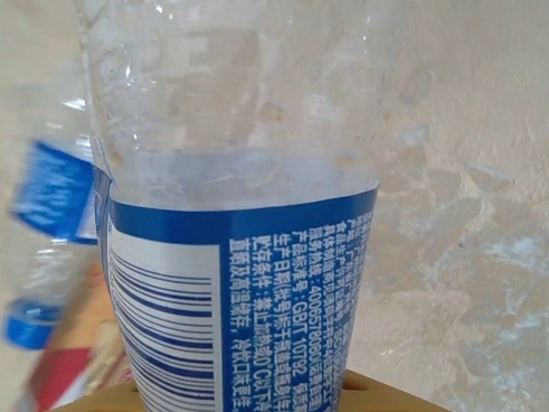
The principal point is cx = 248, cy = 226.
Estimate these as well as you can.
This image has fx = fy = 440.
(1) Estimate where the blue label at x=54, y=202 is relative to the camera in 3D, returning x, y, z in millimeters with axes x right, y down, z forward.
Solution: (-95, -12, 213)
